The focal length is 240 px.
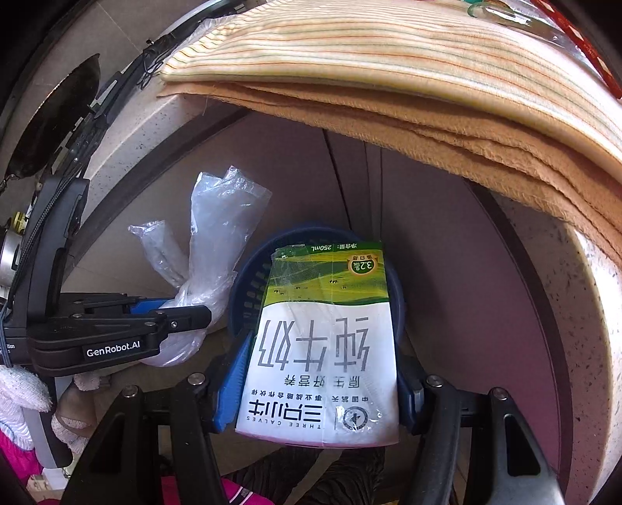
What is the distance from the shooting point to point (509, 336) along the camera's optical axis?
141 millimetres

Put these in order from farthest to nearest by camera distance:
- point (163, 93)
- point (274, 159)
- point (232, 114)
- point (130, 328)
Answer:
1. point (274, 159)
2. point (232, 114)
3. point (163, 93)
4. point (130, 328)

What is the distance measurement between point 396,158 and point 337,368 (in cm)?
23.1

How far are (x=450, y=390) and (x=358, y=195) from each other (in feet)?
1.285

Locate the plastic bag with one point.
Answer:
(210, 249)

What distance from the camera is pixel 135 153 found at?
0.520 feet

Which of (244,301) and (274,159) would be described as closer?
(274,159)

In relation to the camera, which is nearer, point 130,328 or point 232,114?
point 130,328

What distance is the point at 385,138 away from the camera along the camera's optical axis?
9.5 centimetres

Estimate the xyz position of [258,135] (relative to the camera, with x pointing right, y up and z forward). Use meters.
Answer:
(-0.061, 0.149, 0.230)

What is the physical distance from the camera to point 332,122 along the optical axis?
0.111 meters

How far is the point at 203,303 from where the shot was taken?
16.4 centimetres

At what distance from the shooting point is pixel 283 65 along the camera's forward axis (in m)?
0.097

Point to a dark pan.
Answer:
(51, 121)

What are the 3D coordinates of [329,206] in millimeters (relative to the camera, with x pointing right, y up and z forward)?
(28, 113, 413)

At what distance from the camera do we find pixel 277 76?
0.101 metres

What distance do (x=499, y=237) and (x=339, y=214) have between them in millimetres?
347

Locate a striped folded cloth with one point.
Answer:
(389, 62)

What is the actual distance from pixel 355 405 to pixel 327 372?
17mm

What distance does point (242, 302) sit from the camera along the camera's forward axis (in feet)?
1.185
